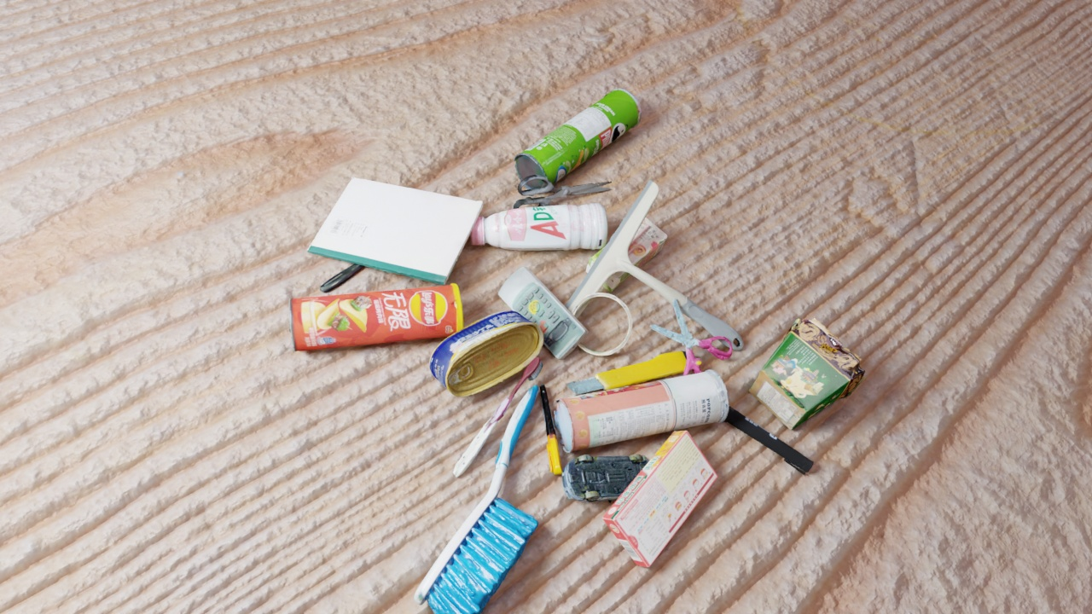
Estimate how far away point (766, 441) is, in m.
1.029
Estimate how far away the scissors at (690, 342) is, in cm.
107.3
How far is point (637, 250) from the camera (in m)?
1.129
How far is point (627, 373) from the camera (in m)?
1.051
